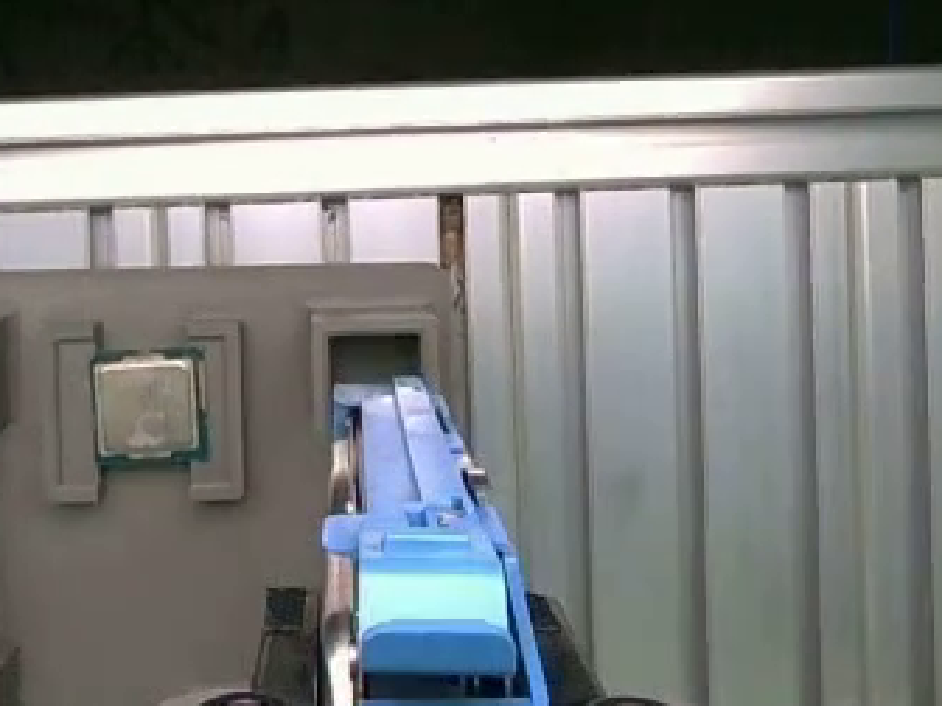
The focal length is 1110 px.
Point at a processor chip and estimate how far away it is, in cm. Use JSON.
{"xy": [147, 407], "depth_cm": 35.7}
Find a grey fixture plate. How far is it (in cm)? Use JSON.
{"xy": [178, 595], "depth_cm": 37.1}
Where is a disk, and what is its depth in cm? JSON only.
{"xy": [433, 572], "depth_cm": 12.7}
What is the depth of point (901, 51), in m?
1.214
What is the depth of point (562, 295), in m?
0.380
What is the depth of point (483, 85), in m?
0.379
